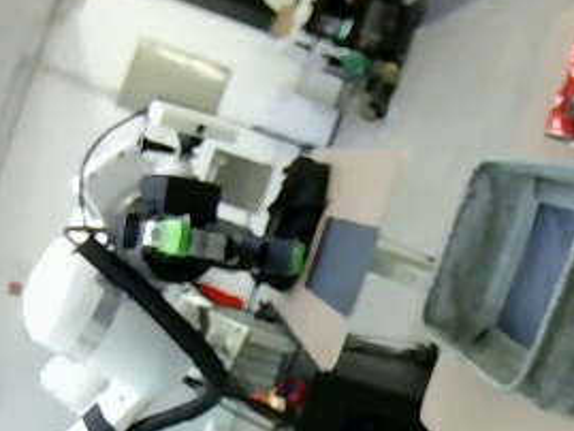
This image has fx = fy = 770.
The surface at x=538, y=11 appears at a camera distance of 330 cm.
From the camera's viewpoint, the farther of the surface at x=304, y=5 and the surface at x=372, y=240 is the surface at x=304, y=5.
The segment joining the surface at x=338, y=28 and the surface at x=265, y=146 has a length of 116 cm.
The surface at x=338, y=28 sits 529 cm from the camera.
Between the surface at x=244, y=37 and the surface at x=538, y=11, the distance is 294 cm.
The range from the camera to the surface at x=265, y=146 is 600 cm.
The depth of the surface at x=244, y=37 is 582 cm.
